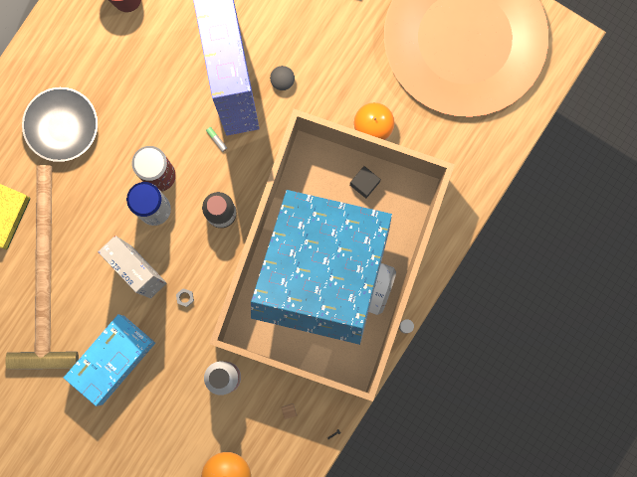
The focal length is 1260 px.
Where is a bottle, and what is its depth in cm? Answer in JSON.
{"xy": [222, 378], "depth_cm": 187.4}
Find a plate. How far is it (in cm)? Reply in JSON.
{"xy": [466, 52], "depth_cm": 205.5}
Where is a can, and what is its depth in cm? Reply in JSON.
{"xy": [148, 203], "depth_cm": 189.7}
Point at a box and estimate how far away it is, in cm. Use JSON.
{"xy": [321, 266], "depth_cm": 187.7}
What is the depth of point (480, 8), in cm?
206.2
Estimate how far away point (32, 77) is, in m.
2.05
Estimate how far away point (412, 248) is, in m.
2.02
